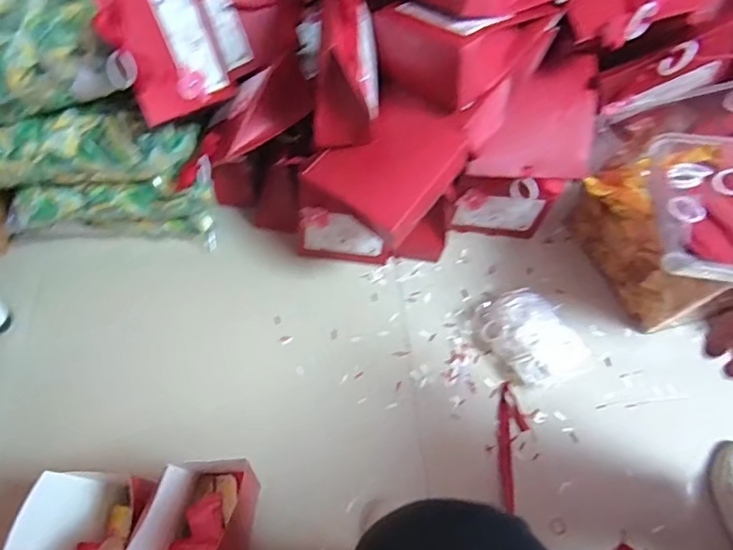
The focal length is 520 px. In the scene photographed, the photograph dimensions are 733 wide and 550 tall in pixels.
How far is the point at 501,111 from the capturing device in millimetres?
744

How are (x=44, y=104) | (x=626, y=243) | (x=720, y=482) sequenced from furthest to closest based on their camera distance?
(x=626, y=243)
(x=720, y=482)
(x=44, y=104)

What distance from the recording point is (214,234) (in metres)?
0.86

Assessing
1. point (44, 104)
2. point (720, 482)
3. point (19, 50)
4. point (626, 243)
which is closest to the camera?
point (19, 50)

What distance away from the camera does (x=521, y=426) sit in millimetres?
758

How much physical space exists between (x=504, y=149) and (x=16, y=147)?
66.5 centimetres

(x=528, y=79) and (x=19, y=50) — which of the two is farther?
(x=528, y=79)

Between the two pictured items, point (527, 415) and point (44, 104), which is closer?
point (44, 104)

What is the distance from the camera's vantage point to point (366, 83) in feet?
2.15

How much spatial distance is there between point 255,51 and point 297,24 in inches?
2.86

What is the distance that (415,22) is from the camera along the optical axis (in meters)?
0.67

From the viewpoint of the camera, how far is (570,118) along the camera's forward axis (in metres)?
0.77

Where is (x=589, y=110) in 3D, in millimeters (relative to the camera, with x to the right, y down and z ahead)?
(283, -212, 769)

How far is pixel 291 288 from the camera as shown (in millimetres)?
829

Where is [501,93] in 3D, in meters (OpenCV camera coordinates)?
(0.164, -0.230, 0.735)

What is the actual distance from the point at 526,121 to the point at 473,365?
345mm

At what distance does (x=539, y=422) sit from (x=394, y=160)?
0.42 m

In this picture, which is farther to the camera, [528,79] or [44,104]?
[528,79]

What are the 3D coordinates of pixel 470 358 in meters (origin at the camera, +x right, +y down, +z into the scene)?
(0.148, 0.130, 0.804)

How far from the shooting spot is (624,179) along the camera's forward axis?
88.3 cm

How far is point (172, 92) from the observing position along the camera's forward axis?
62.5 centimetres

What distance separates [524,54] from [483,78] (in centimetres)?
8.8

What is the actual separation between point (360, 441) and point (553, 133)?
1.604 feet
